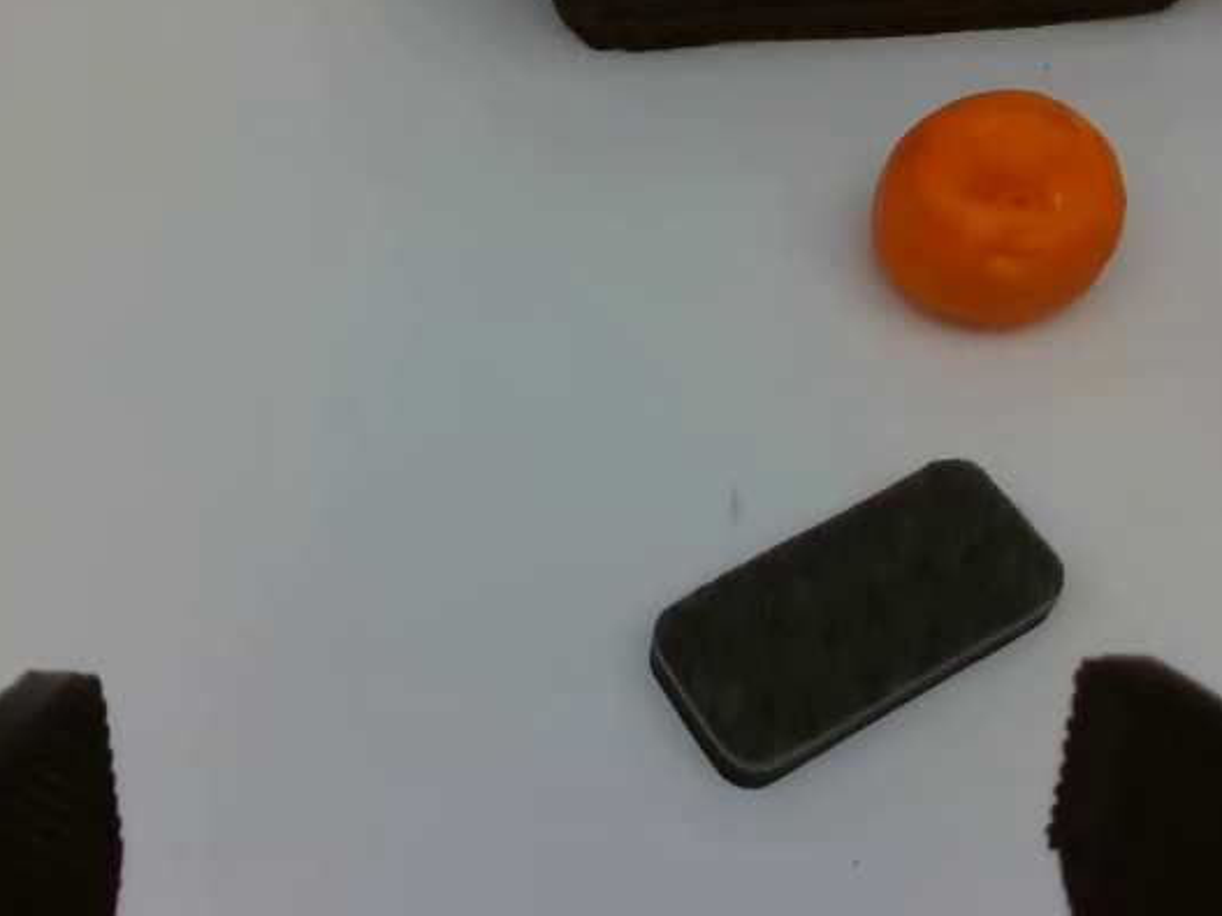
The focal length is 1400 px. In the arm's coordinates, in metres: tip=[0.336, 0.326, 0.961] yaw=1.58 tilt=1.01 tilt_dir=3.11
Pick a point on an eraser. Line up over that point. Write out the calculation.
Eraser: at (861, 615)
Where the gripper would land: below the image
Error right in the image ≈ 0.096 m
Error up in the image ≈ 0.113 m
Image right, in the arm's axes = (cos(yaw), sin(yaw)) = (cos(1.58), sin(1.58)) = (-0.009, 1.000)
Image up, in the arm's axes = (-sin(yaw), cos(yaw)) = (-1.000, -0.009)
Move = error right * image right + error up * image up = 0.096 * (-0.009, 1.000) + 0.113 * (-1.000, -0.009) = (-0.114, 0.095) m
New position = tip + move = (0.336, 0.326) + (-0.114, 0.095) = (0.222, 0.421) m
Distance to move = sqrt((-0.114)^2 + 0.095^2) = 0.148 m
Already lined up (within 0.02 m)? 0.148 >= 0.02, so no
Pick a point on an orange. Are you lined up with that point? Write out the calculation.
Orange: at (1002, 202)
Where the gripper would land: below the image
Error right in the image ≈ 0.147 m
Error up in the image ≈ 0.233 m
Image right, in the arm's axes = (cos(yaw), sin(yaw)) = (cos(1.58), sin(1.58)) = (-0.009, 1.000)
Image up, in the arm's axes = (-sin(yaw), cos(yaw)) = (-1.000, -0.009)
Move = error right * image right + error up * image up = 0.147 * (-0.009, 1.000) + 0.233 * (-1.000, -0.009) = (-0.234, 0.145) m
New position = tip + move = (0.336, 0.326) + (-0.234, 0.145) = (0.102, 0.471) m
Distance to move = sqrt((-0.234)^2 + 0.145^2) = 0.275 m
Lined up (within 0.02 m)? 0.275 >= 0.02, so no
